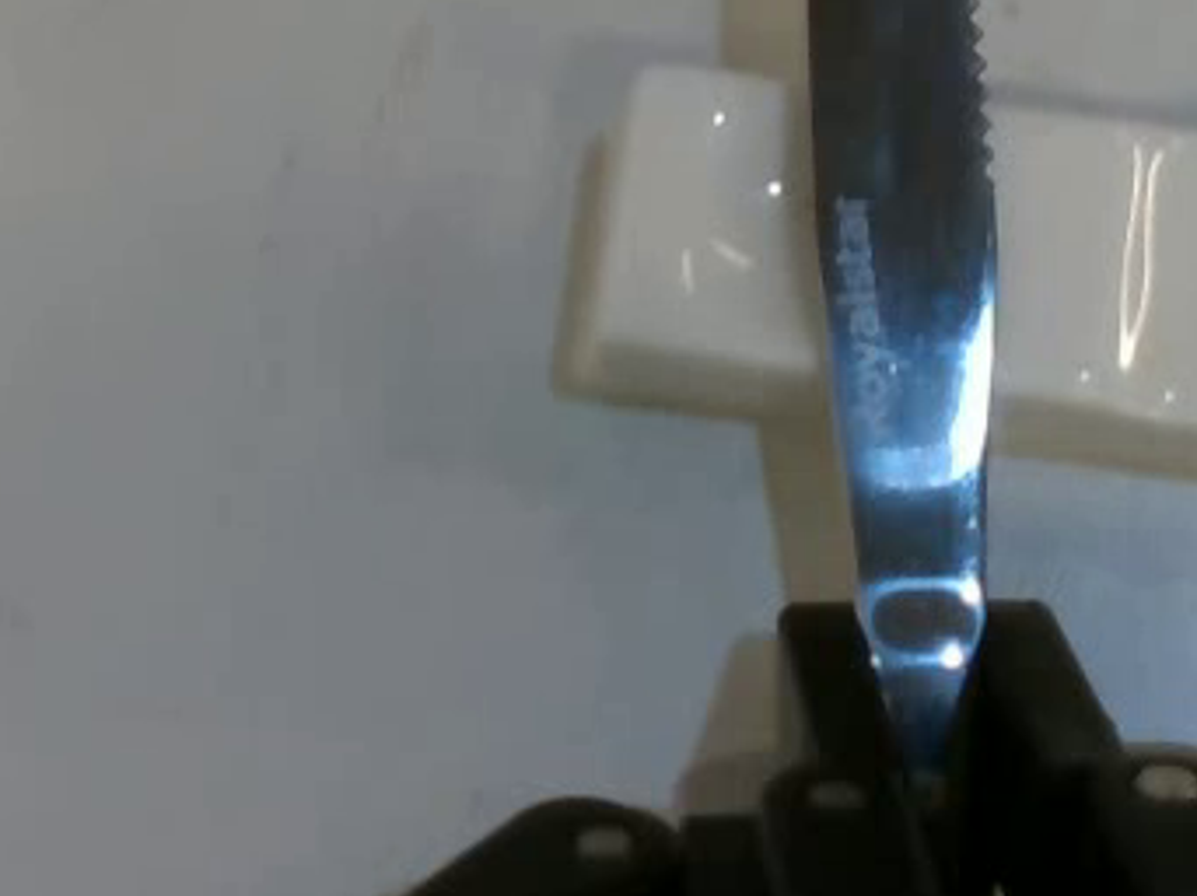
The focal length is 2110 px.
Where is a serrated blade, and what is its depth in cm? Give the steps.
Location: (890, 190)
Edges: (812, 174), (987, 163)
Apparent size = √((987 - 812)² + (174 - 163)²) = 175 px
Actual size ≈ 1.5 cm
Depth = focal length · actual size / apparent size = 2110 · 1.5 / 175 = 18.1 cm
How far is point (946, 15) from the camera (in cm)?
17.9
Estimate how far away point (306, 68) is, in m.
0.235
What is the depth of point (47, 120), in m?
0.235
